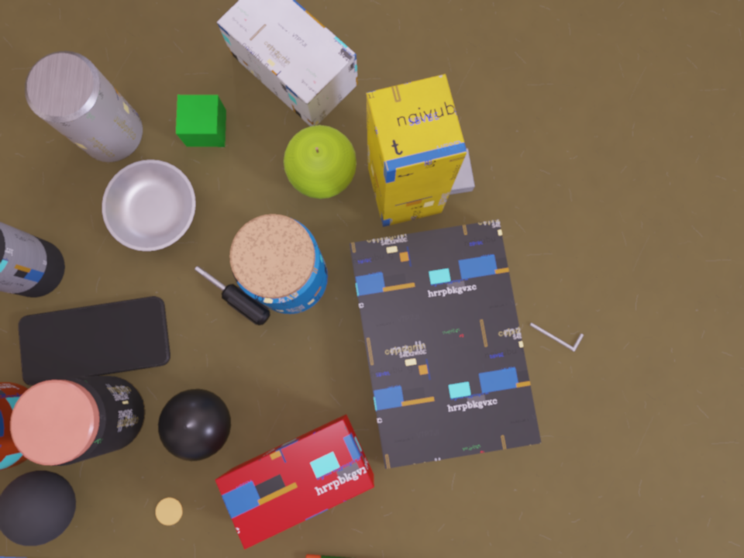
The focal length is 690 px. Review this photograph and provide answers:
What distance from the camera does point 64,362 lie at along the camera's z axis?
682 mm

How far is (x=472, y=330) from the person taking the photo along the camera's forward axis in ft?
2.18

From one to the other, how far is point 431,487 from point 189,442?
9.26 inches

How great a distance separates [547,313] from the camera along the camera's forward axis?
697 millimetres

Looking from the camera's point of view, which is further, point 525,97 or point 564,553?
point 525,97

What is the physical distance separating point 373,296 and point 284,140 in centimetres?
19.4

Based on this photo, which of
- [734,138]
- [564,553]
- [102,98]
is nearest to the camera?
[102,98]

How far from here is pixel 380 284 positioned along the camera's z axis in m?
0.67

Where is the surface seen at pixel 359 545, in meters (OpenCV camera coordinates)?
(-0.012, 0.258, 0.666)

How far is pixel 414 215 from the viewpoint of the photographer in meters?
0.69

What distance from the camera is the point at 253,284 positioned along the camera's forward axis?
56.5 centimetres

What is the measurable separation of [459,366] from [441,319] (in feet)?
0.16

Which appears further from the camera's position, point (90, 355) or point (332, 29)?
point (332, 29)

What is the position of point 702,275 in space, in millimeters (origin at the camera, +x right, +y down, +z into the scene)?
(336, -4, 702)

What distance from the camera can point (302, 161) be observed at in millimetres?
653

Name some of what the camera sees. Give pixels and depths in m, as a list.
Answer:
- box [295,481]: 0.599 m
- book [443,344]: 0.661 m

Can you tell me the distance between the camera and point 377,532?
2.192 ft

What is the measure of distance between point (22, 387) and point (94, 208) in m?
0.19
